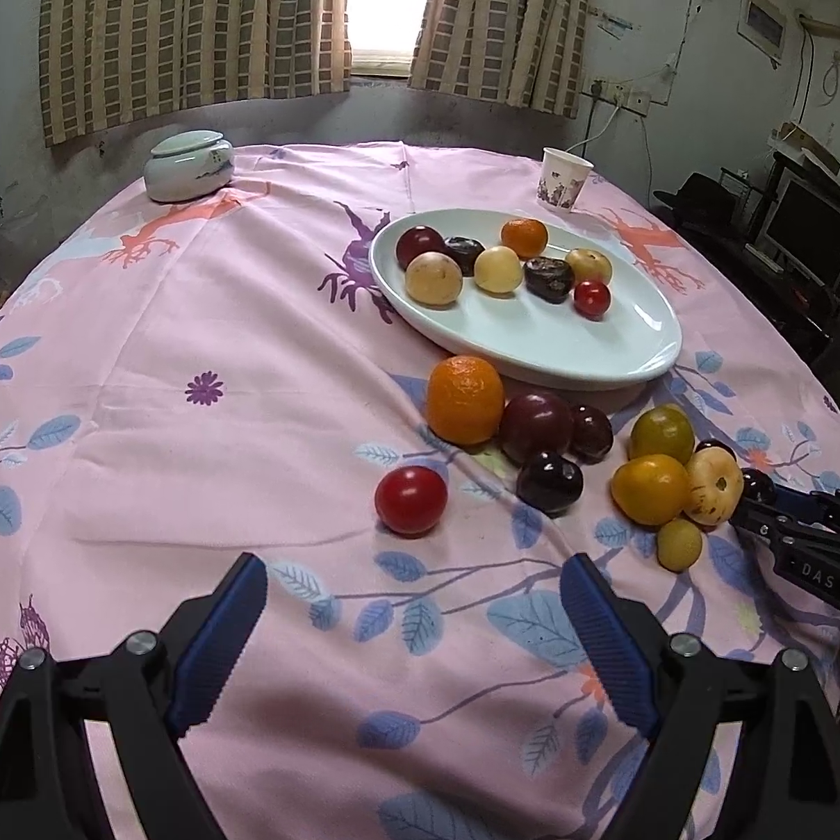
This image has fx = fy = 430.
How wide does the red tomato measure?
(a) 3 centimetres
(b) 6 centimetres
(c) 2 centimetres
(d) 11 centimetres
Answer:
a
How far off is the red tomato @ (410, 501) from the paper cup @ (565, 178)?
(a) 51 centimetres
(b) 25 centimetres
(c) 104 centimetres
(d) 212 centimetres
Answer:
a
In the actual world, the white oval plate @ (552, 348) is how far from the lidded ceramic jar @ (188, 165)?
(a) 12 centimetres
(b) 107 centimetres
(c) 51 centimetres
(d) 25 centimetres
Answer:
c
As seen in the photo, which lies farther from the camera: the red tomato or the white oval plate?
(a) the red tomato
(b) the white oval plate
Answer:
b
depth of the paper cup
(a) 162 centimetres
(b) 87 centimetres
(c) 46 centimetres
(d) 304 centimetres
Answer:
c
